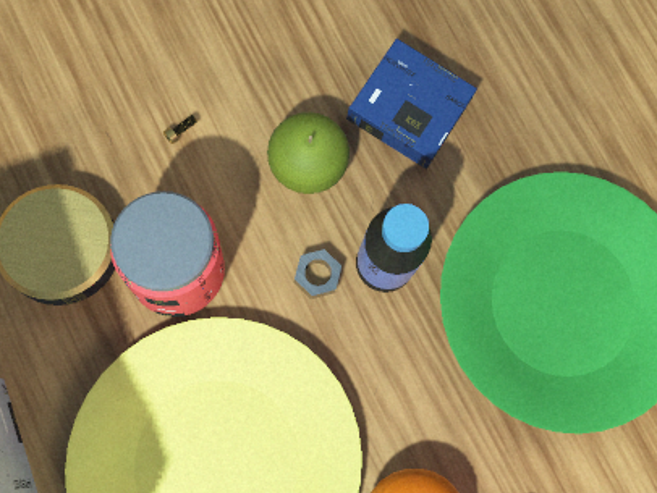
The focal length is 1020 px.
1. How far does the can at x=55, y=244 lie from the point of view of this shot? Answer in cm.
Approx. 74.4 cm.
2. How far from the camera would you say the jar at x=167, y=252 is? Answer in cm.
Approx. 66.6 cm.
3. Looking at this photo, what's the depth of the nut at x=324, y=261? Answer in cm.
Approx. 77.1 cm.
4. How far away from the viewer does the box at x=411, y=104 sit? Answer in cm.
Approx. 78.9 cm.
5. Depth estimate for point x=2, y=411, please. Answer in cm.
Approx. 71.9 cm.
